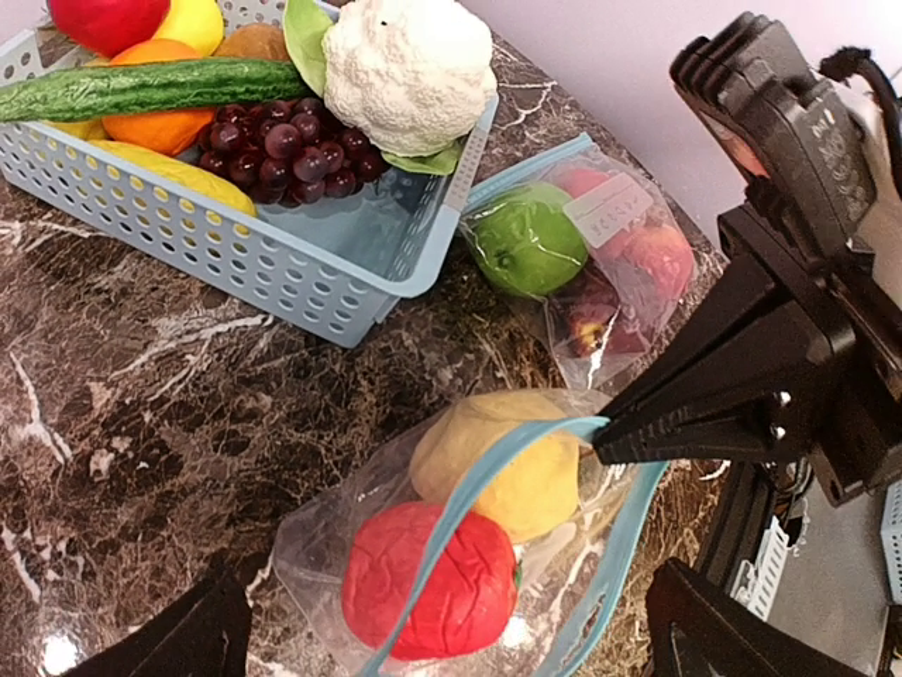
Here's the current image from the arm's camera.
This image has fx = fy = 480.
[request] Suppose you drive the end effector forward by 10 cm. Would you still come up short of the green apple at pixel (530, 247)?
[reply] Yes
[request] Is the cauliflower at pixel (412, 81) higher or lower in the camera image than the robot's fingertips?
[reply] Higher
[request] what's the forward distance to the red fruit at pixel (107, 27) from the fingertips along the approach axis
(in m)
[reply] 0.177 m
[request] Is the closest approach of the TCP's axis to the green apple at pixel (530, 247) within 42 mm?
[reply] No
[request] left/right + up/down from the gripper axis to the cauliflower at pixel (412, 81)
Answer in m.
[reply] Left: 0.018 m and up: 0.119 m
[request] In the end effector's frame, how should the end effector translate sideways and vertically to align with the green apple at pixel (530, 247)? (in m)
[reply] Right: 0.053 m and up: 0.021 m
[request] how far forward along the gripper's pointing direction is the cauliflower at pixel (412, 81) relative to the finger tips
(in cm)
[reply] 21.2 cm
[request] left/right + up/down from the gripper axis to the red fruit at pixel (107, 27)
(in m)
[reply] Left: 0.189 m and up: 0.171 m
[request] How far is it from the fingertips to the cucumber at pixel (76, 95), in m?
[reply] 0.250 m
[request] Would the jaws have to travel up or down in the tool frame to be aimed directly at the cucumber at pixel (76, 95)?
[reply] Up
